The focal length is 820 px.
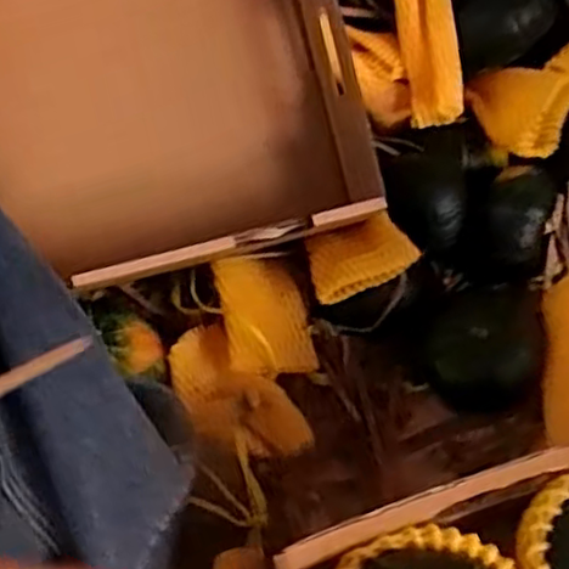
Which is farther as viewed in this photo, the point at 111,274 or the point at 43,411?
the point at 111,274

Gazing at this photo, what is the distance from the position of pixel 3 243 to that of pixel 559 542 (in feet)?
1.076

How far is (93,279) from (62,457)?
177 mm

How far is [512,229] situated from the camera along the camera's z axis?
0.644 m

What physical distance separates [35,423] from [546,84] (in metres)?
0.474

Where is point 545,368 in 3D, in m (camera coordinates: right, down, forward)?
(0.195, 0.064, 0.624)

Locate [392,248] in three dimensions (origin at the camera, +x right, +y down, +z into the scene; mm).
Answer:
(76, -25, 595)

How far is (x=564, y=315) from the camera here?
615 millimetres

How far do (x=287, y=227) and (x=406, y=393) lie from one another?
0.166 meters

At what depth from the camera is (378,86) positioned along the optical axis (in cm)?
70.3

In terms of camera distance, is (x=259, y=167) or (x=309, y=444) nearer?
(x=309, y=444)

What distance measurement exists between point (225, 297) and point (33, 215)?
0.173 meters

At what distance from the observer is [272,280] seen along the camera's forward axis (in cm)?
62.7

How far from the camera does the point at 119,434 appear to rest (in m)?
0.432

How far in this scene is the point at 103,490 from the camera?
0.415m

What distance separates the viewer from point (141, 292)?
0.686 meters

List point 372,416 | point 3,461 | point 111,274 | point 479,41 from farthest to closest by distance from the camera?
point 479,41
point 372,416
point 111,274
point 3,461

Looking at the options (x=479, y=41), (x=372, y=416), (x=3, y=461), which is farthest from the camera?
(x=479, y=41)

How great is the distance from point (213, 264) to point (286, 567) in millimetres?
297

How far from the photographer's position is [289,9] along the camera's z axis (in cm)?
66.5

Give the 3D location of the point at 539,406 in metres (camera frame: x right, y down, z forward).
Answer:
(0.187, 0.091, 0.610)

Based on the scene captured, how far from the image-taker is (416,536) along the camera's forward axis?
0.434m
